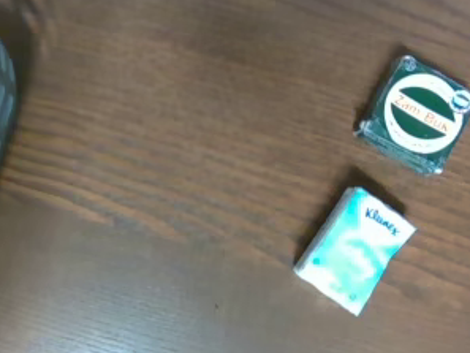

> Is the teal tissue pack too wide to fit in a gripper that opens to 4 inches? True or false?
false
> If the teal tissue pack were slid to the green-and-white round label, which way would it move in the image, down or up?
up
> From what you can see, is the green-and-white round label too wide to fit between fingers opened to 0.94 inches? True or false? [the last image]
true
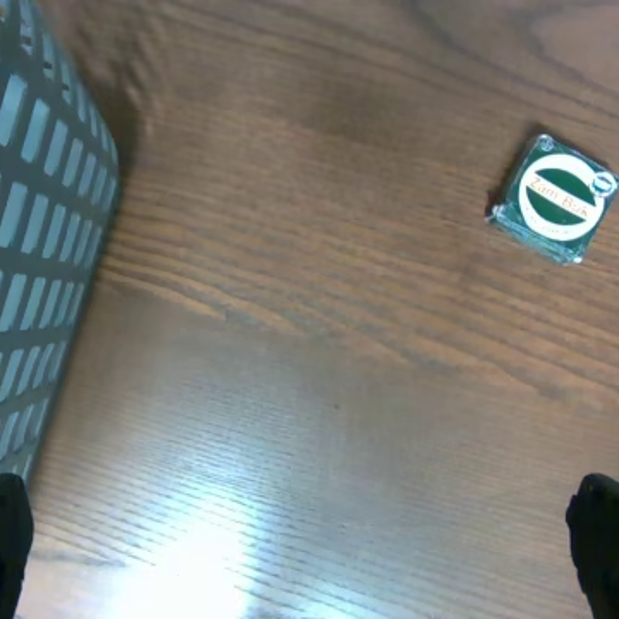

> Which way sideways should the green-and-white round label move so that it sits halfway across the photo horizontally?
left
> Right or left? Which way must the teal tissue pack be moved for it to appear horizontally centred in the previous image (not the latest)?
left
